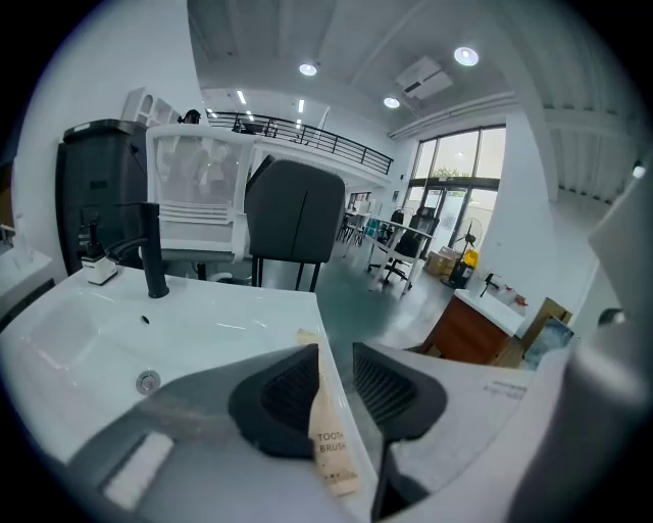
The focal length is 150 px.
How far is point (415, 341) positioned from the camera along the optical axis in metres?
0.963

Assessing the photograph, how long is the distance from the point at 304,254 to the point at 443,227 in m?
4.303

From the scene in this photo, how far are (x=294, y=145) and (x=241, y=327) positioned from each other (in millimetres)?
5513

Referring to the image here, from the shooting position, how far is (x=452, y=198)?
10.535ft

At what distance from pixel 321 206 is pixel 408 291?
165.0 cm

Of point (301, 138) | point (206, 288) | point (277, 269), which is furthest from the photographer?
point (301, 138)

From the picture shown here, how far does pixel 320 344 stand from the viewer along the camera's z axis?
24.5 cm

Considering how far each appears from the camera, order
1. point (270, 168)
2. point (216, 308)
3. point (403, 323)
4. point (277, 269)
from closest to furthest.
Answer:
point (216, 308) < point (270, 168) < point (403, 323) < point (277, 269)

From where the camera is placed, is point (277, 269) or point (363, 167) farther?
point (363, 167)

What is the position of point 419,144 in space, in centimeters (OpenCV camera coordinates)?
(299.0, -389.6, 383.8)

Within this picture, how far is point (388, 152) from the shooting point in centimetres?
456.5

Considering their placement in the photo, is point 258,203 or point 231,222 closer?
point 258,203

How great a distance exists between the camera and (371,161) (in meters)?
4.644

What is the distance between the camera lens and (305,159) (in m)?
4.377

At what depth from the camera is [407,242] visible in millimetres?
1756

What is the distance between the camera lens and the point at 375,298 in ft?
4.624

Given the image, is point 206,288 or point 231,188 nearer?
point 206,288

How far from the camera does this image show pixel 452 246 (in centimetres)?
316.3

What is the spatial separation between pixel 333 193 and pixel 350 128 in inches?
220.46

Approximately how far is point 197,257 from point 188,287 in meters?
0.369

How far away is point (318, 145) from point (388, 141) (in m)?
2.450

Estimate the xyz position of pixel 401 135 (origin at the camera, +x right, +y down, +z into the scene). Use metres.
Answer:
(2.429, -4.261, 3.940)

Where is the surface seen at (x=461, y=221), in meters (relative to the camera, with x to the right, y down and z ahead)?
(3.224, -1.033, 2.966)
